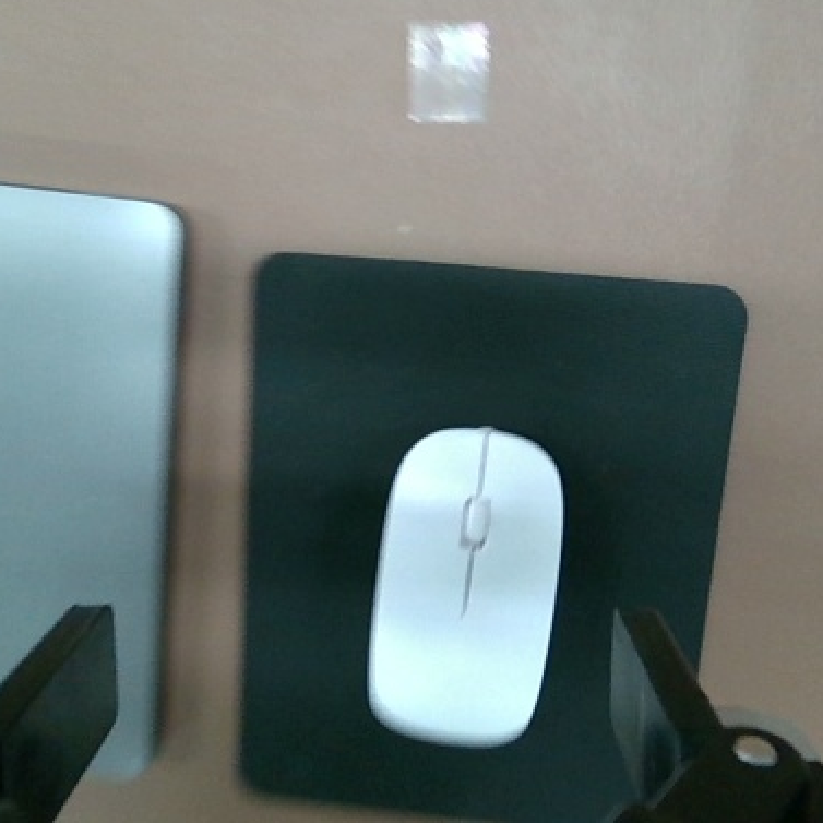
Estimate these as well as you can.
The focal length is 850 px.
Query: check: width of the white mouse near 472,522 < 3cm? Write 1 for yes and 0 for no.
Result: 0
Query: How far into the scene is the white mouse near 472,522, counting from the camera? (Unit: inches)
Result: 10.8in
